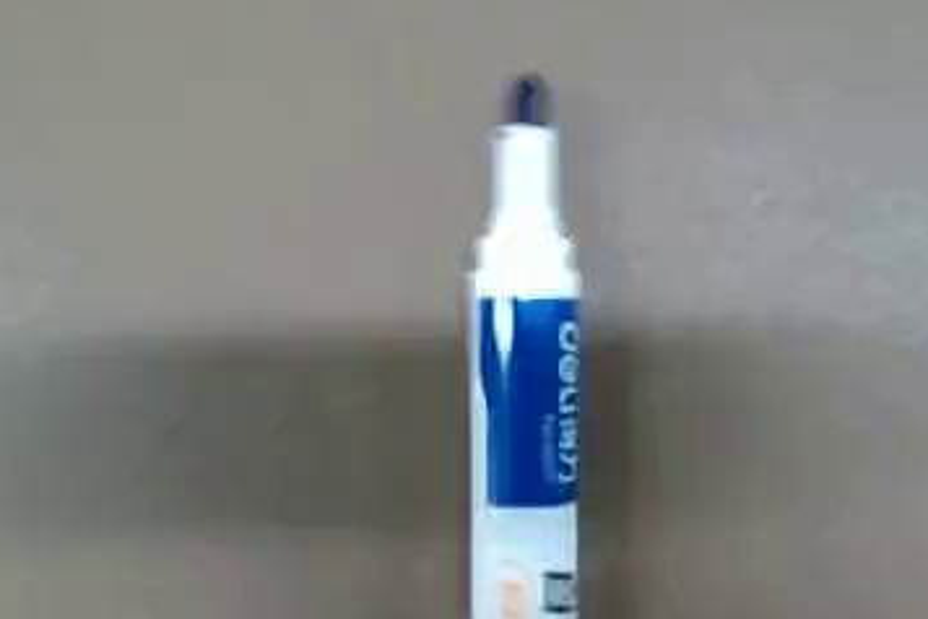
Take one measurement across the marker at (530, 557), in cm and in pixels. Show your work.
Physical size: about 1.5 cm
Edge pixels: (468, 557), (577, 558)
Apparent size = sqrt((577 - 468)^2 + (558 - 557)^2) = 109 px
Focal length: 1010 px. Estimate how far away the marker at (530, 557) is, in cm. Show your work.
Distance from the camera = focal length * physical size / apparent size = 1010 * 1.5 / 109 = 13.9 cm
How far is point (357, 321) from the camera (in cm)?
14.7
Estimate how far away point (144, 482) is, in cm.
15.1
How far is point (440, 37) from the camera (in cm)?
14.3
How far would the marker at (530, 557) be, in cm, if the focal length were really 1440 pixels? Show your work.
Distance from the camera = focal length * physical size / apparent size = 1440 * 1.5 / 109 = 19.8 cm
